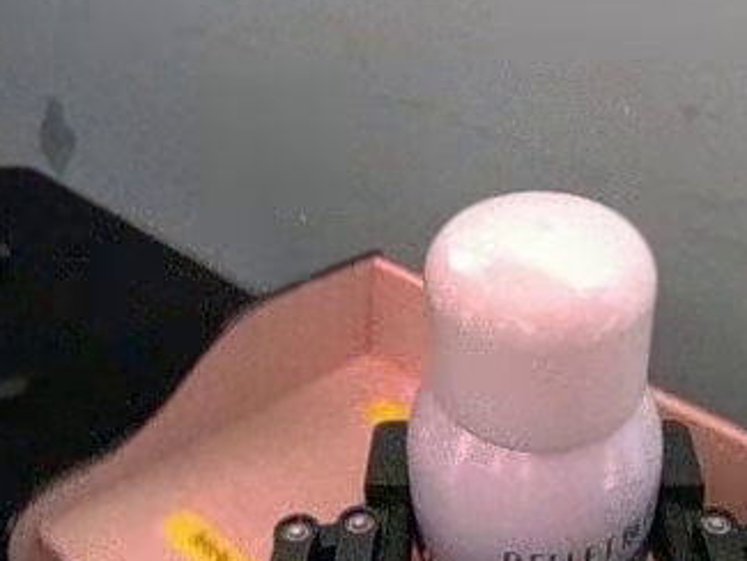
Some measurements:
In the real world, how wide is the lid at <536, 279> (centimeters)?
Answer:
Approximately 3.0 cm.
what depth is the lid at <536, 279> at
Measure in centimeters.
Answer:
Its depth is about 11.9 cm.
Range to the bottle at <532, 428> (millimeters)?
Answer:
125 mm.
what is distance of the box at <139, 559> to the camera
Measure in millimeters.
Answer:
That's 326 mm.
